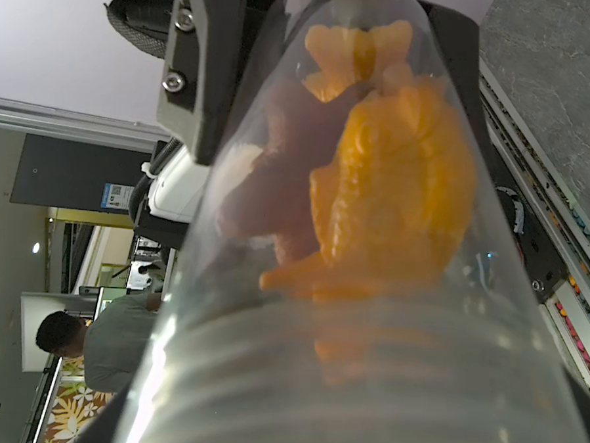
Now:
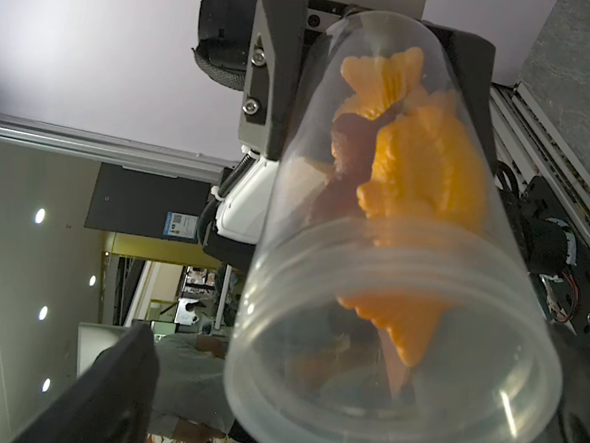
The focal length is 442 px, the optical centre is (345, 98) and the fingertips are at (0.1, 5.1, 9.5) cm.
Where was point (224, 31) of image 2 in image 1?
out of view
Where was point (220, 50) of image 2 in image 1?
[140, 8]
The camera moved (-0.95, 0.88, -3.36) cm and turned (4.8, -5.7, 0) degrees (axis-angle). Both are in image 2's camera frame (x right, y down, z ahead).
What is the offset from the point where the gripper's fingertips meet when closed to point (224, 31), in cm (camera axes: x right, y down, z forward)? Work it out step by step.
Match in image 1: out of view, so can't triangulate
Depth by eye ~ 26.4 cm
Right of the camera ~ -7.2 cm
Down from the camera ~ -3.7 cm
Offset = (right, down, depth) - fingertips = (-7.2, -3.7, 26.4) - (0.1, 5.1, 9.5) = (-7.3, -8.8, 16.9) cm
Is that point where the fingertips would close? no
